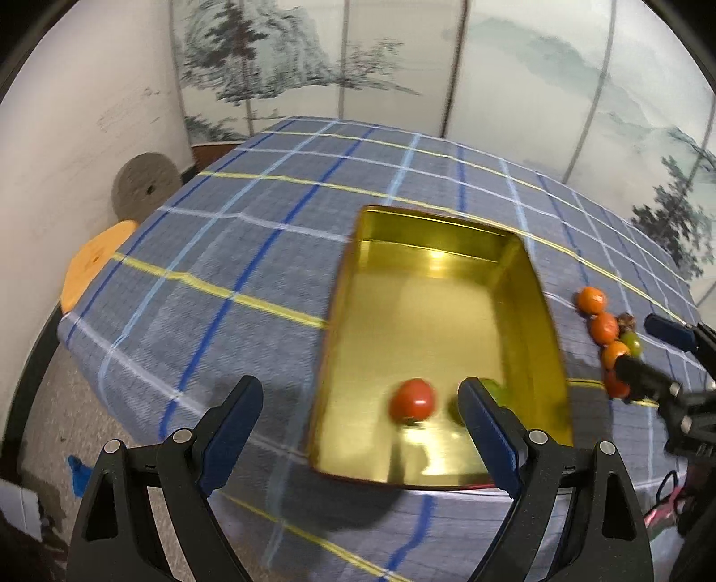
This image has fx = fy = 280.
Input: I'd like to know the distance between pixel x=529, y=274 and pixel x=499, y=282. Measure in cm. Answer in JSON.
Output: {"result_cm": 4.6}
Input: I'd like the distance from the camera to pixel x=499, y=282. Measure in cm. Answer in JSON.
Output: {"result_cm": 27.3}
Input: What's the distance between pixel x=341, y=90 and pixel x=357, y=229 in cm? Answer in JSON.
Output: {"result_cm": 107.4}
